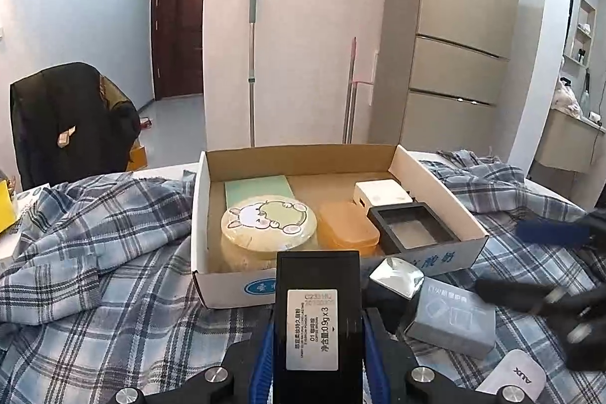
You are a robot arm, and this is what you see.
how wide the white label located at x=312, y=311 is in millimetres? Reply in plain English.
The white label located at x=312, y=311 measures 19 mm across.

Which is at less depth: the white label located at x=312, y=311 or the cardboard tray located at x=320, y=171? Reply in plain English.
In this photo, of the white label located at x=312, y=311 and the cardboard tray located at x=320, y=171, the one closer to the camera is the white label.

